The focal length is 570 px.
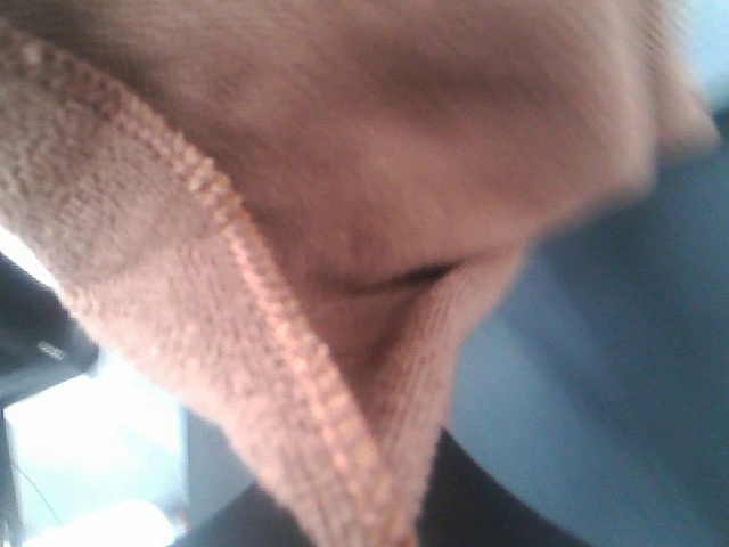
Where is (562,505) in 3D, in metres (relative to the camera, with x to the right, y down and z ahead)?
(0.096, 0.122, 0.279)

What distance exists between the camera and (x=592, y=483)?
0.918 feet

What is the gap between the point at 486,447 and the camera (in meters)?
0.308

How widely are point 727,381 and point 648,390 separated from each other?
0.118 ft

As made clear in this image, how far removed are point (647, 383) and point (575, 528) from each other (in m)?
0.082

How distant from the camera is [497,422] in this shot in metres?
0.314

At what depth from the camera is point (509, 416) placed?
0.313 meters

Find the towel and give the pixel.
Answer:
(343, 171)

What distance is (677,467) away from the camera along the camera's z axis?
27.0 centimetres

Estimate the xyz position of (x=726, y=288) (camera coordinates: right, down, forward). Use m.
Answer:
(0.195, 0.019, 0.311)

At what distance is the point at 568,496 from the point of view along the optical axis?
28.0cm

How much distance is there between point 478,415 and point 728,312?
142 millimetres

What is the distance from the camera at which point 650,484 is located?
0.887ft

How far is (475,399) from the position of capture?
32.6 centimetres

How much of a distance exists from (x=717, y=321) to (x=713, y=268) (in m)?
0.033
